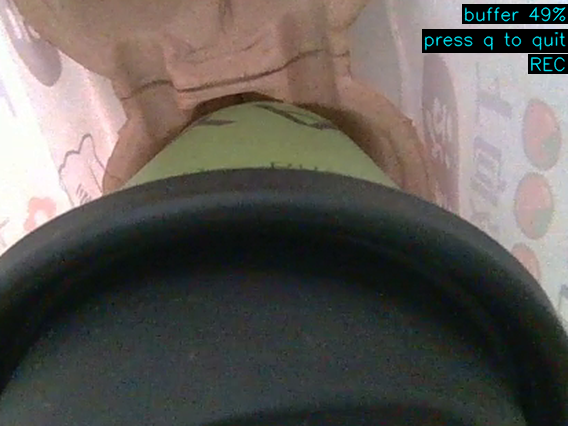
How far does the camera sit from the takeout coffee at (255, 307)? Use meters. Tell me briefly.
Somewhere near 0.058 metres.

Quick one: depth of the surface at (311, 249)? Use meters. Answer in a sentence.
The surface at (311, 249) sits about 0.064 metres away.

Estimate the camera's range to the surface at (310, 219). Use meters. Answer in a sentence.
The surface at (310, 219) sits about 0.062 metres away.

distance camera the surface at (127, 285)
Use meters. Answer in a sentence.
It's 0.063 metres away.

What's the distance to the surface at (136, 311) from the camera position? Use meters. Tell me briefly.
Close to 0.060 metres.

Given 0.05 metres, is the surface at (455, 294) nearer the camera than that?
no

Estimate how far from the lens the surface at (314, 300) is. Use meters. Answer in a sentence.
I'd say 0.059 metres.

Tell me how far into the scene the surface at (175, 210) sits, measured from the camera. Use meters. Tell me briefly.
Roughly 0.061 metres.

